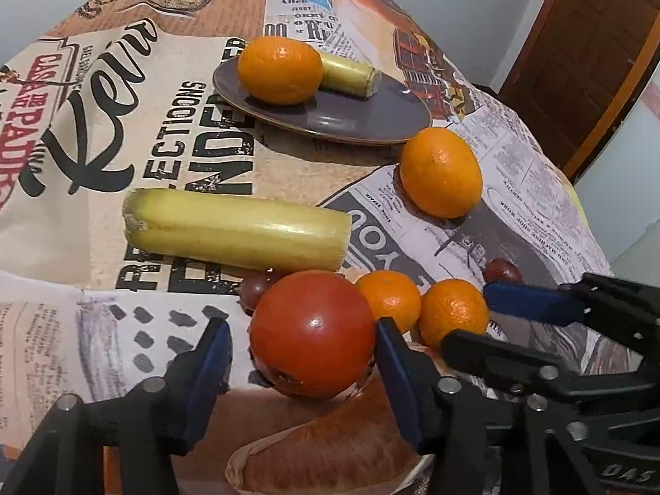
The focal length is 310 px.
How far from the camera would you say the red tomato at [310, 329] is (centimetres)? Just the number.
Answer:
9.9
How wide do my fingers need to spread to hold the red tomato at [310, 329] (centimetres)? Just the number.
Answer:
4.4
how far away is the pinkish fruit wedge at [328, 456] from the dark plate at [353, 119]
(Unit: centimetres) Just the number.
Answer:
24.0
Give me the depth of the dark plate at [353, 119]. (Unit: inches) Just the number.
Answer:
9.7
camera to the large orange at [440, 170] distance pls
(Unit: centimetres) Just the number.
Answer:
17.2
